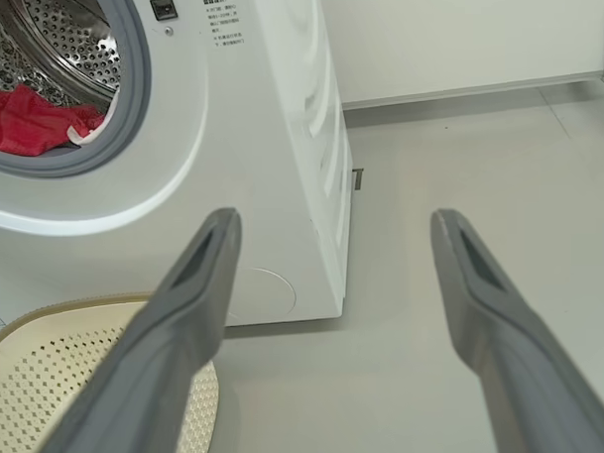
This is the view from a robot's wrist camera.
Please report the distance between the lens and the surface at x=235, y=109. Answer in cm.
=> 50.0 cm.
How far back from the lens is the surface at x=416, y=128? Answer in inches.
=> 44.2 in.
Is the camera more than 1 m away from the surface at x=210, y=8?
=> No.
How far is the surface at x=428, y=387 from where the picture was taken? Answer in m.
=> 0.574 m.
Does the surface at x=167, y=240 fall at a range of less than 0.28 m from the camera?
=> No.
